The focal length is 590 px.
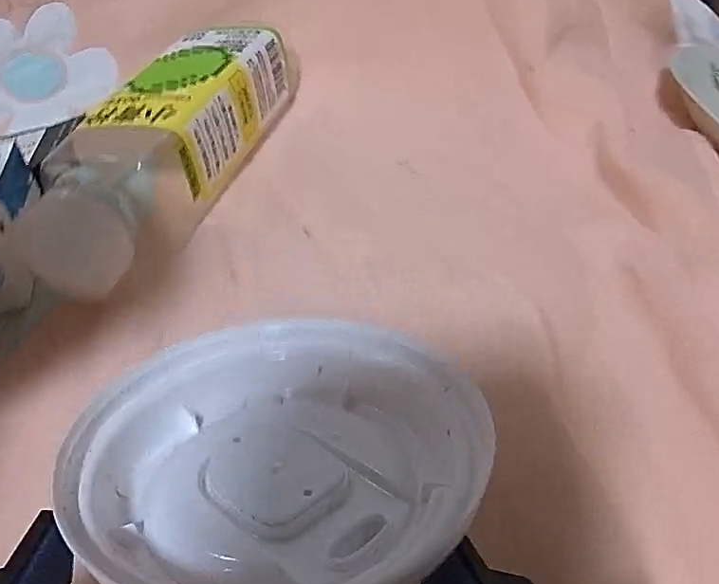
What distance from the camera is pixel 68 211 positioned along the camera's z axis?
0.567ft

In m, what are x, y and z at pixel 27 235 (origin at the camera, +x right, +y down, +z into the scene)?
(-0.110, -0.022, 0.174)

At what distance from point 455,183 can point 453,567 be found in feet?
0.551

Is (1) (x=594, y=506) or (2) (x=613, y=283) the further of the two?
(2) (x=613, y=283)

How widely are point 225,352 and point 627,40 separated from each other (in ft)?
0.960

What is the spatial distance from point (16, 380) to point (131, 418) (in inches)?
3.43

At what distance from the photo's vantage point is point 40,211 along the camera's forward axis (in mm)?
173

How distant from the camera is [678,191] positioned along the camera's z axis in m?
0.218

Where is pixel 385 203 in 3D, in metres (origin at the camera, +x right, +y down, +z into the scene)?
(0.010, -0.034, 0.221)

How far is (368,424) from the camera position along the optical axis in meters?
0.110

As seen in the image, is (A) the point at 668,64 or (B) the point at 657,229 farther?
(A) the point at 668,64

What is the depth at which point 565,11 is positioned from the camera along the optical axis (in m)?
0.261

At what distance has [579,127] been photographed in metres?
0.249

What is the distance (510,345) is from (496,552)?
6.4 centimetres

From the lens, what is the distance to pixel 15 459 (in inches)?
5.62

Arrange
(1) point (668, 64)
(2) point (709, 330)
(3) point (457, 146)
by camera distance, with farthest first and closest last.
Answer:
(1) point (668, 64), (3) point (457, 146), (2) point (709, 330)

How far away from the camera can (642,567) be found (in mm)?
121

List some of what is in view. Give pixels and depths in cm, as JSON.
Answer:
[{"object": "white plastic lid", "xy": [272, 474], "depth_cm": 9.9}]
